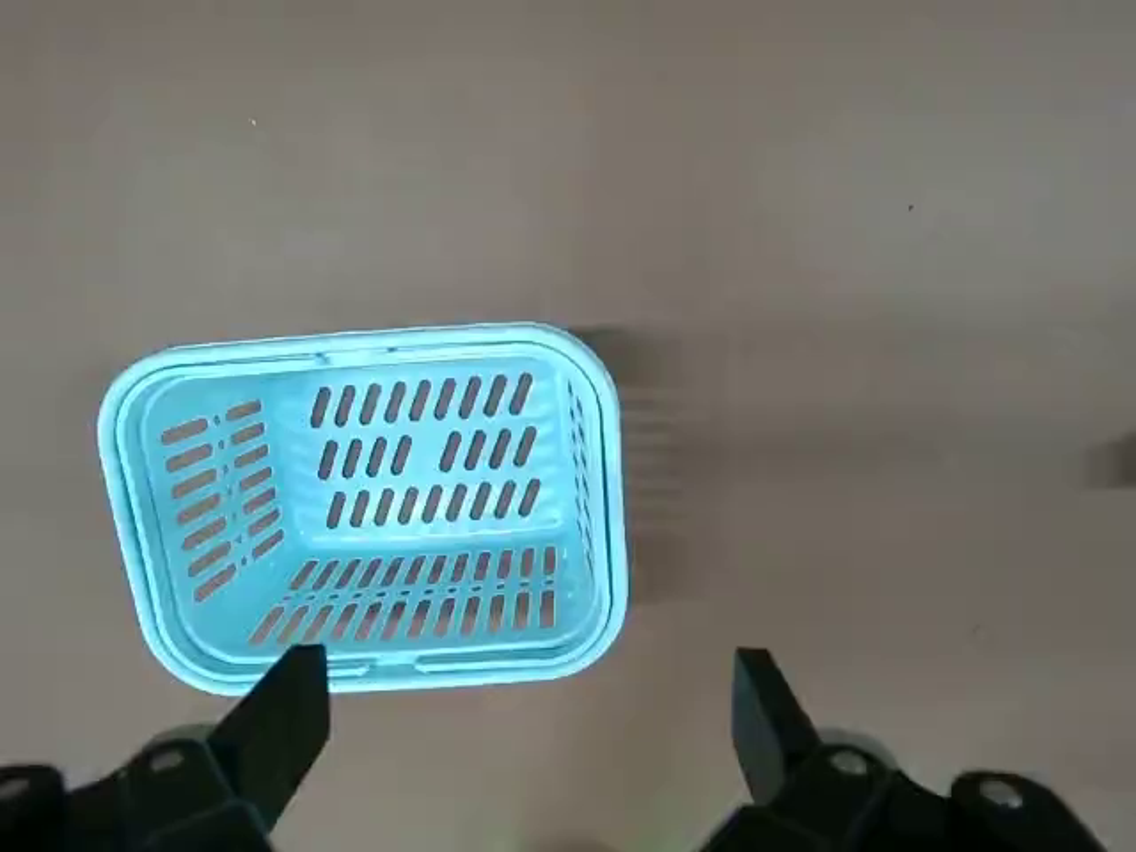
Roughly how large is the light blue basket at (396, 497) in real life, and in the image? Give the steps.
Actual span ≈ 32.1 cm
Edges: (117, 525), (621, 497)
Span in pixels = √((621 - 117)² + (525 - 497)²) = 505 px
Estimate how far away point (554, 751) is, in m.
0.679
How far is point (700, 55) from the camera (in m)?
0.538
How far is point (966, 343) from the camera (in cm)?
58.7
